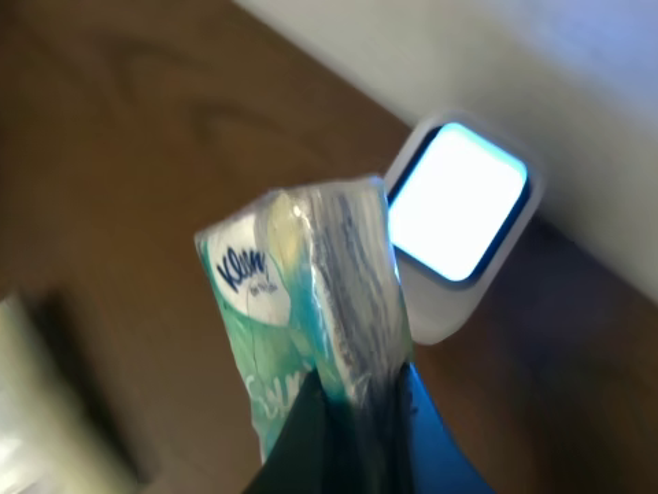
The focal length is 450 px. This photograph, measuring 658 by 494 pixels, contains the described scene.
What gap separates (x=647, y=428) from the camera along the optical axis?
31.2 centimetres

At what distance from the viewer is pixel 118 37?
1.138 ft

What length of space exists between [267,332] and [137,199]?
0.250 metres

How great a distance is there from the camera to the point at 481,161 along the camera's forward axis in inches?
9.99

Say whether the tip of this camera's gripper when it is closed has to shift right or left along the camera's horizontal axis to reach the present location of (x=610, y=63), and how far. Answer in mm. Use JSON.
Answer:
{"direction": "right", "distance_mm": 137}

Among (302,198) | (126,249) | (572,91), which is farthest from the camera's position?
(126,249)

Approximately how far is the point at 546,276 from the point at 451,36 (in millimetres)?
193

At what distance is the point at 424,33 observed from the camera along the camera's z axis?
267 mm

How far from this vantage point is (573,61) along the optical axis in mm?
224

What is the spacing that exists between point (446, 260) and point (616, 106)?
12.2 cm

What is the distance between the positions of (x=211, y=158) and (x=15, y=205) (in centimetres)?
12.9

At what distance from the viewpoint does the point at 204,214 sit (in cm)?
31.5

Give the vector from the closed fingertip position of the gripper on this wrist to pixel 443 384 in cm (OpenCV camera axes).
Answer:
(7.4, 6.0, 20.8)

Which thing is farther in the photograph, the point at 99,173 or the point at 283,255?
the point at 99,173

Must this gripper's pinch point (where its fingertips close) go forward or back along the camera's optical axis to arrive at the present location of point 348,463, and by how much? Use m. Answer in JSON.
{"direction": "back", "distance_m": 0.035}

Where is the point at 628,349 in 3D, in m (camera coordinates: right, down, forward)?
(0.230, 0.079, 0.328)

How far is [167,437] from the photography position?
10.67 inches

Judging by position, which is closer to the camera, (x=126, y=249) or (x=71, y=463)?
(x=71, y=463)

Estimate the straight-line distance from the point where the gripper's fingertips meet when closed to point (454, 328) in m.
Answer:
0.167

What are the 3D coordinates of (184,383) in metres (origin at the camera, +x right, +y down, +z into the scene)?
(-0.089, 0.085, 0.281)

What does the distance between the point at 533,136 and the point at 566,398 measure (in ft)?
0.616

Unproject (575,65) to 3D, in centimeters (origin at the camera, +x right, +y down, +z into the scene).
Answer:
(12.9, -9.5, 22.5)

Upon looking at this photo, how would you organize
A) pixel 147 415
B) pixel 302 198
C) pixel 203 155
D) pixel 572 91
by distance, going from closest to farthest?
pixel 302 198 < pixel 572 91 < pixel 147 415 < pixel 203 155

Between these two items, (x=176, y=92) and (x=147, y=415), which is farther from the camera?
(x=176, y=92)

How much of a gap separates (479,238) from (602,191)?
0.099m

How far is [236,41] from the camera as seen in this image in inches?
14.18

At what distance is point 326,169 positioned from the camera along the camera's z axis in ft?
1.106
